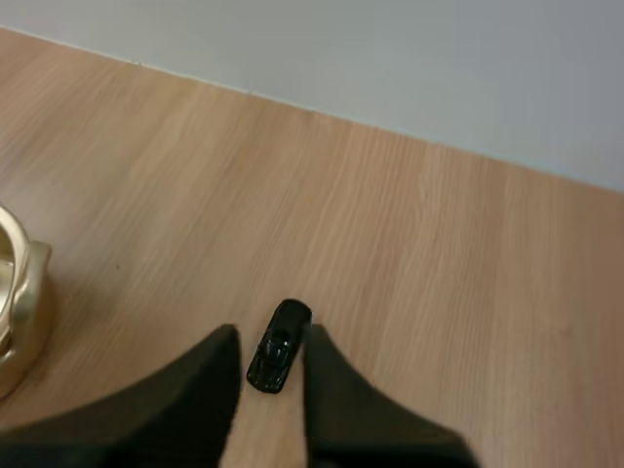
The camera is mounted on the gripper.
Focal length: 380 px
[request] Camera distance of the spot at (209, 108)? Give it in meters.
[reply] Approximately 0.405 metres.
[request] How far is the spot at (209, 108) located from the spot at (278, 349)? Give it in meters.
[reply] Approximately 0.273 metres.
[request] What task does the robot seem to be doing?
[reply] It seems to be reaching down to pick up something from the wooden surface.
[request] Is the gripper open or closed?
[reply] The gripper is open, with a gap between its two fingers.
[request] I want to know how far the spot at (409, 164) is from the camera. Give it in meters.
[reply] Approximately 0.379 metres.
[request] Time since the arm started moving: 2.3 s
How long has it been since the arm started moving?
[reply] It has been 2.3 seconds since the arm started moving.
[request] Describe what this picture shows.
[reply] A small, shiny black object lies on a wood-grain surface near dark gripper fingers, with part of a round gold-coloured item at the left edge and a pale grey area at the top.
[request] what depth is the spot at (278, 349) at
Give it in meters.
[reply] Approximately 0.266 metres.
